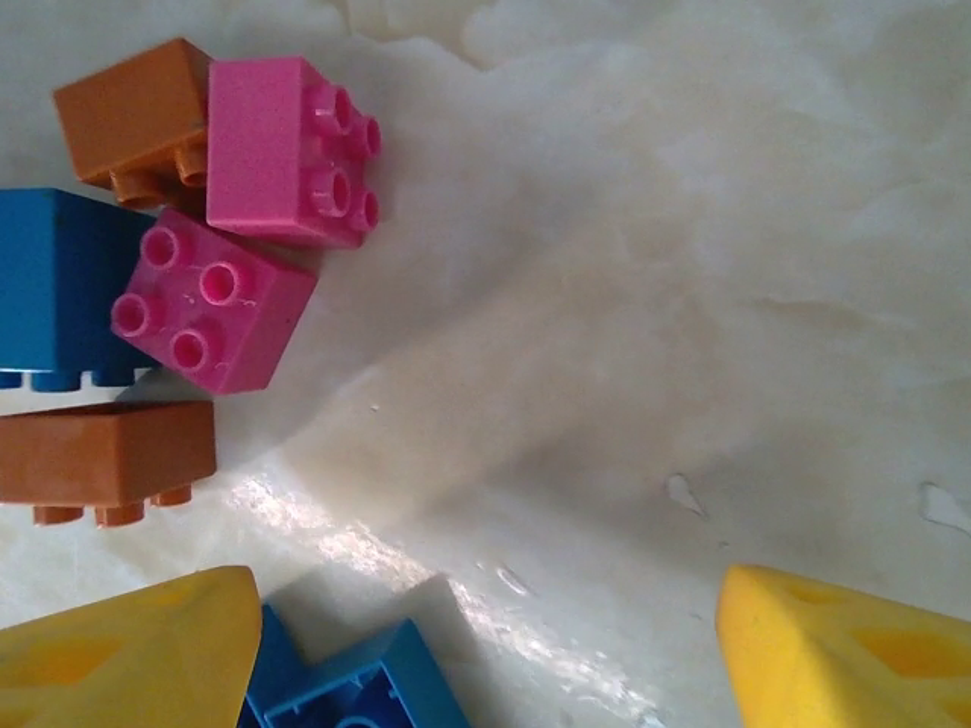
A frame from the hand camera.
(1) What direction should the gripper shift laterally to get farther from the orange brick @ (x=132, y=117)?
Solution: right
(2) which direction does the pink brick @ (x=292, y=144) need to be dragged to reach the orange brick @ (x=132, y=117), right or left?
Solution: left
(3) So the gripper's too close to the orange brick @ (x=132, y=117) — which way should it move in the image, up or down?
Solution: down
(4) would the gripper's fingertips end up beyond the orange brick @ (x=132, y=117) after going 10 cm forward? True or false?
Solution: true
